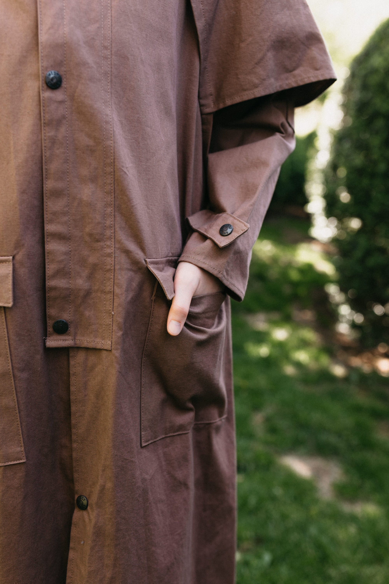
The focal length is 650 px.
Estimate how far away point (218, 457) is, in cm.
78.6
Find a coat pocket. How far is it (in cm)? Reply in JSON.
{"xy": [183, 367], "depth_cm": 68.9}
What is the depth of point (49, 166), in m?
0.641
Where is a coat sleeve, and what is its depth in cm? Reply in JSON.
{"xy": [239, 186], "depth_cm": 74.4}
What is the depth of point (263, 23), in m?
0.724
